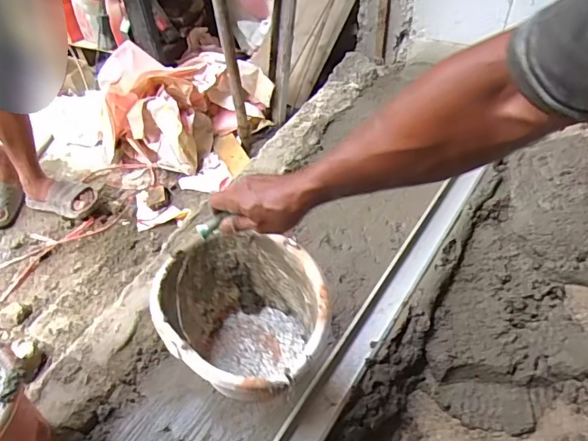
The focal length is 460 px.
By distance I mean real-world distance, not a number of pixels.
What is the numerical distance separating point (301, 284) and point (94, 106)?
139.5 centimetres

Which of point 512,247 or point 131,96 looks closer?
point 512,247

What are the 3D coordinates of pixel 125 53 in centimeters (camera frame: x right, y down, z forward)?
(-62.3, -61.6, 170.4)

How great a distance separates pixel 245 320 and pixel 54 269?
742 millimetres

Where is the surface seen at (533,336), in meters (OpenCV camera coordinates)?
(0.521, 0.251, 0.996)

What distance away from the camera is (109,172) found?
164.1 cm

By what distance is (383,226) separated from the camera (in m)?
1.172

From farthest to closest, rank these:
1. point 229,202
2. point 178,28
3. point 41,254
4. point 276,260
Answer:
point 178,28 → point 41,254 → point 276,260 → point 229,202

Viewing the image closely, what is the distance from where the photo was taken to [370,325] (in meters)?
1.001

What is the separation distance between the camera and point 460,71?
337 mm

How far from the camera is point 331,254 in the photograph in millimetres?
1147

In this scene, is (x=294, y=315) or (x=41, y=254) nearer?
(x=294, y=315)

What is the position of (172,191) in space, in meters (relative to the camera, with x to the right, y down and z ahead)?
(-0.398, -0.096, 1.514)

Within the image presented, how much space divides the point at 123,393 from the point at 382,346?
530 mm

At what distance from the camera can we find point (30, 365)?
104.6cm

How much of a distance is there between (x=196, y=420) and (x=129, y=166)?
3.359 feet

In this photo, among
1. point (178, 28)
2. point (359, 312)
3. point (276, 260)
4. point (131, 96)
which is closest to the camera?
point (276, 260)

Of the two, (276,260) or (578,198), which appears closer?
(276,260)

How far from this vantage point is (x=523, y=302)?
104.2 centimetres

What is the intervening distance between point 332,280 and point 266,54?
99.8 cm

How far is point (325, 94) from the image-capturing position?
5.062ft

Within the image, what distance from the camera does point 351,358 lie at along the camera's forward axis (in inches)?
37.87

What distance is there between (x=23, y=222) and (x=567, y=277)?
1570 mm
